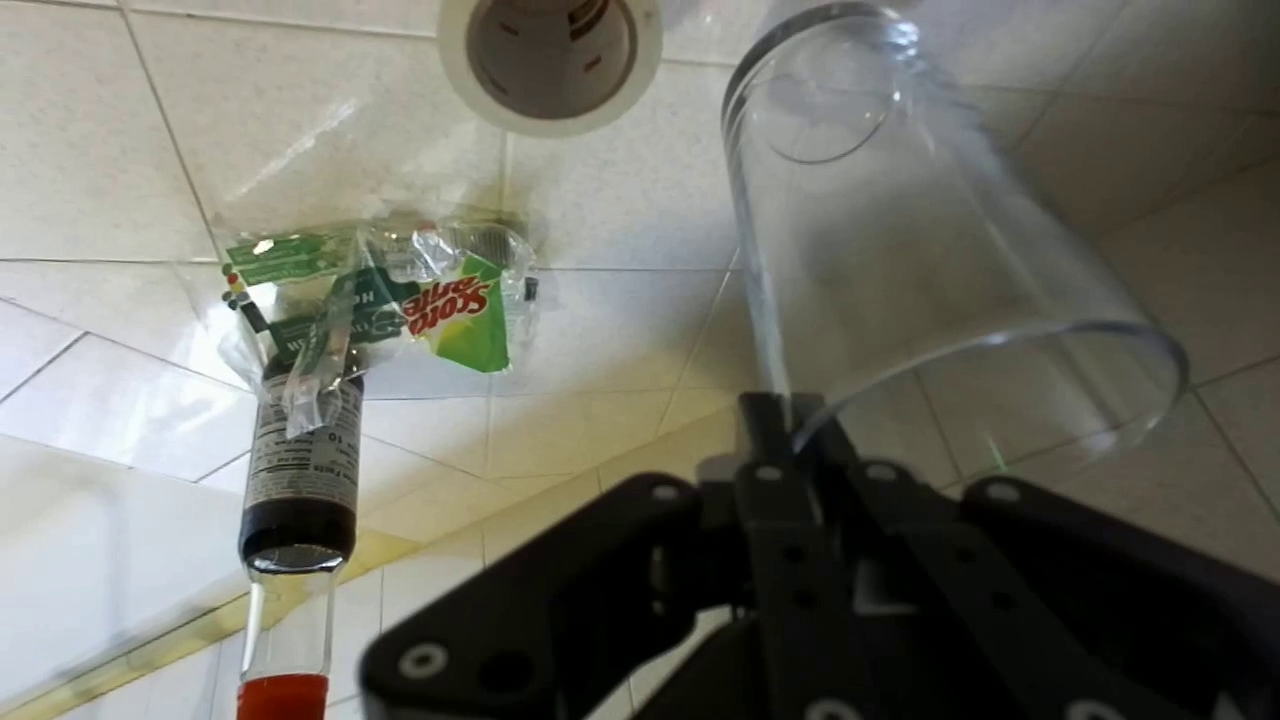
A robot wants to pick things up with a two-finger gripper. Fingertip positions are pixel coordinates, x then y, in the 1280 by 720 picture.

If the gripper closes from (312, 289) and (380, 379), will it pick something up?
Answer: Yes

